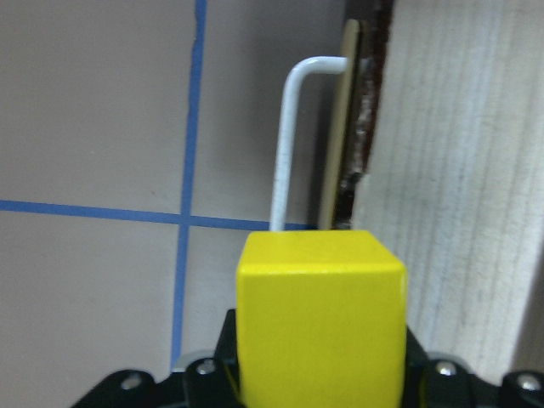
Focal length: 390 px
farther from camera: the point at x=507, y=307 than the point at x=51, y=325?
No.
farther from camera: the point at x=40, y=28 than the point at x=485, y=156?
Yes.
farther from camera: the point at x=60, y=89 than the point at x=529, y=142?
Yes.
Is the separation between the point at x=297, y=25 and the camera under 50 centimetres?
Yes.
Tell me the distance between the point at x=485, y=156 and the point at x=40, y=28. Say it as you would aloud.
Thirty-seven centimetres.
